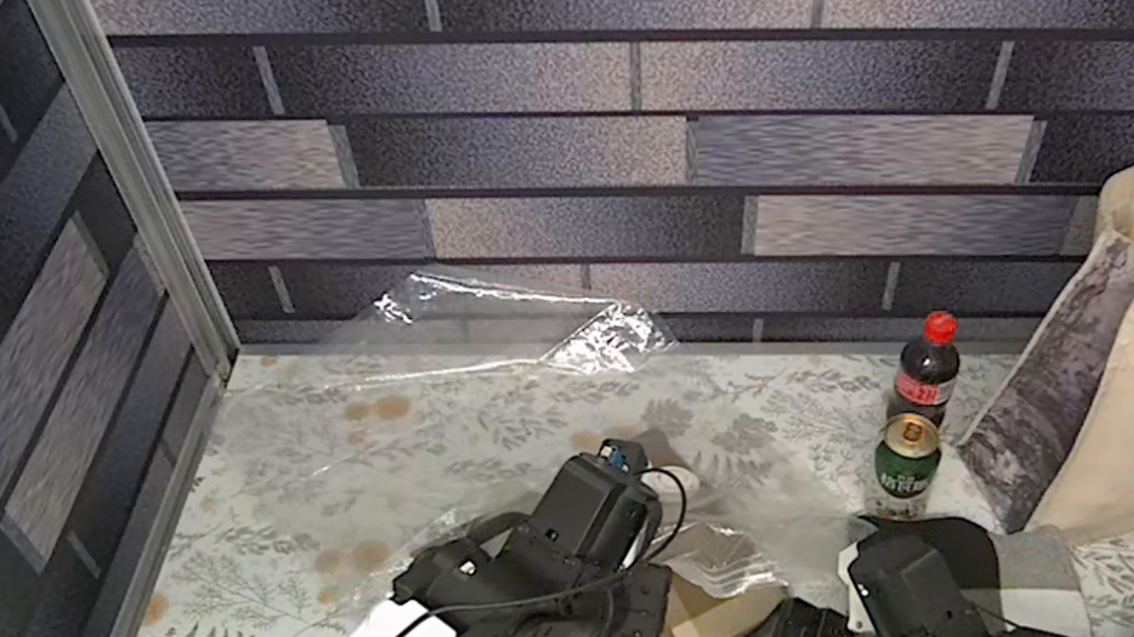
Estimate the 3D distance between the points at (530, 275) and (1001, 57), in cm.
54.8
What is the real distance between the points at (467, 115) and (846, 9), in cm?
38.2
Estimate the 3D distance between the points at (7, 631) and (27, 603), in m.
0.04
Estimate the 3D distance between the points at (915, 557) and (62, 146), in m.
0.85
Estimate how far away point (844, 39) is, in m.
0.99
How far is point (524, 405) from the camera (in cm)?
118.4
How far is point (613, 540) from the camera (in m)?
0.63
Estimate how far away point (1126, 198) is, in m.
1.03
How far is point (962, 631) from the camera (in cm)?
71.5
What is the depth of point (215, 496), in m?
1.11
